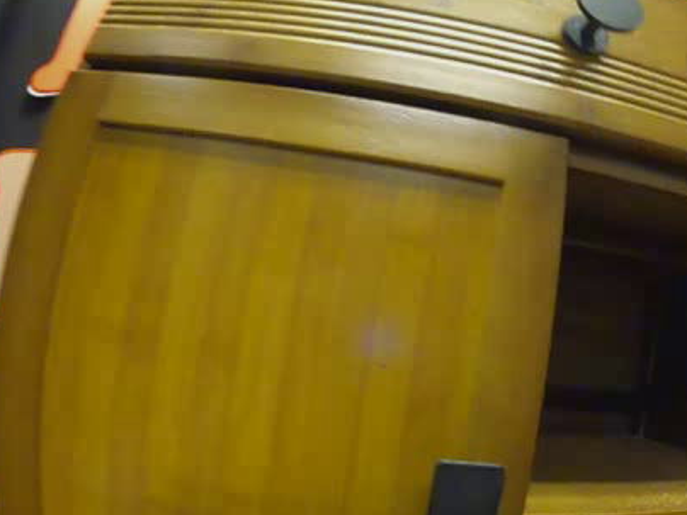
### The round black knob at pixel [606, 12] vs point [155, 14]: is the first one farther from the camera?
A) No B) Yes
A) No

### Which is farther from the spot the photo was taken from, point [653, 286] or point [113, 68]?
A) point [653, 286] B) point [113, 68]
A) point [653, 286]

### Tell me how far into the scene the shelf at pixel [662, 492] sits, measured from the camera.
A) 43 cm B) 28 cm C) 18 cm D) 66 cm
B) 28 cm

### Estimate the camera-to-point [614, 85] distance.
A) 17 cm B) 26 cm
B) 26 cm

